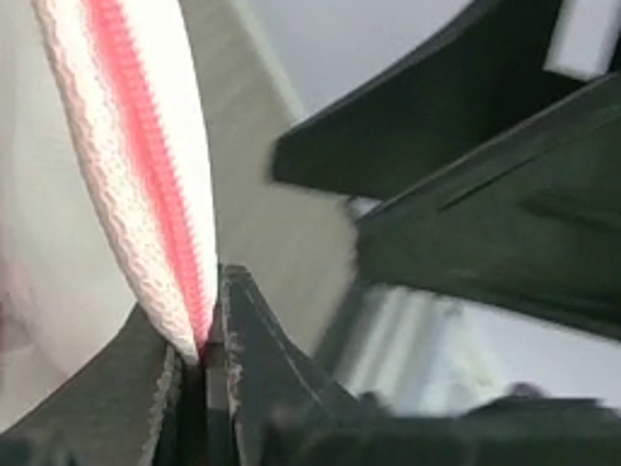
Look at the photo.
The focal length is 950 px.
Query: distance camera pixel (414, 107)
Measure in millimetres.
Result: 272
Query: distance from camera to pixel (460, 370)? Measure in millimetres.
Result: 777
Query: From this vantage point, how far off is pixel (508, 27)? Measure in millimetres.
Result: 274
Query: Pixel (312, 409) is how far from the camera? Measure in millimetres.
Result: 88
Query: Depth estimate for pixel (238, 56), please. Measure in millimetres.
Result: 631
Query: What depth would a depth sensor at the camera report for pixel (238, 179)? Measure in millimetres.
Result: 573
